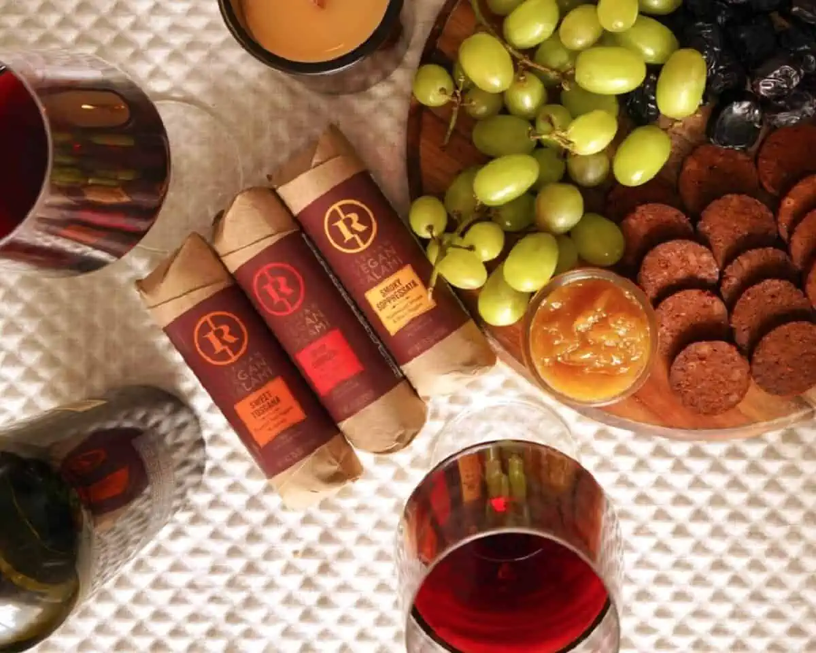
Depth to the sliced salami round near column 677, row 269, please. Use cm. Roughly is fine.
62 cm
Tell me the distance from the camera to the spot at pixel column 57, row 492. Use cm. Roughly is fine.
57 cm
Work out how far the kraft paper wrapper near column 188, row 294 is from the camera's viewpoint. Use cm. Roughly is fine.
62 cm
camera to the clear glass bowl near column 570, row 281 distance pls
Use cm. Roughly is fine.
60 cm
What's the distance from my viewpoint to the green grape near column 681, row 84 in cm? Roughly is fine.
58 cm
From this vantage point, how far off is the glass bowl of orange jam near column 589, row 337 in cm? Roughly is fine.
60 cm
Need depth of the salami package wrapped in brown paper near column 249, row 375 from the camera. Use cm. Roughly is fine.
62 cm
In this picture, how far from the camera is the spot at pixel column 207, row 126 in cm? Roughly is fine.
67 cm
